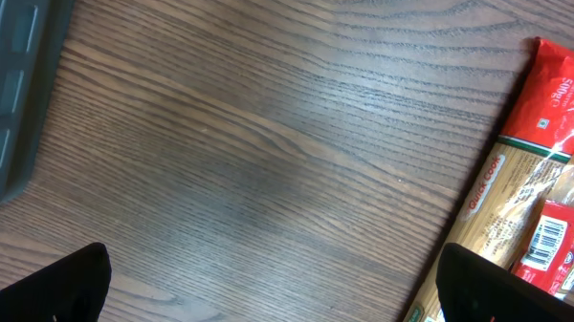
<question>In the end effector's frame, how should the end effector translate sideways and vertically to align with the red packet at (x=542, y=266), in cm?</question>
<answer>16.8 cm right, 7.4 cm down</answer>
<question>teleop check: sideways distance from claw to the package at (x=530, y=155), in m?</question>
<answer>0.167 m right</answer>
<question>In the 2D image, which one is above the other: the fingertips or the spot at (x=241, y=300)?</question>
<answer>the fingertips</answer>
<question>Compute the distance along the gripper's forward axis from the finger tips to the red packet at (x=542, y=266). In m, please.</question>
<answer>0.068 m</answer>
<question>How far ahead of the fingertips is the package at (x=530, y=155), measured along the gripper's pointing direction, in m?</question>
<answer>0.105 m</answer>
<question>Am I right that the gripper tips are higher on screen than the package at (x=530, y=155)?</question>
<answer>no</answer>
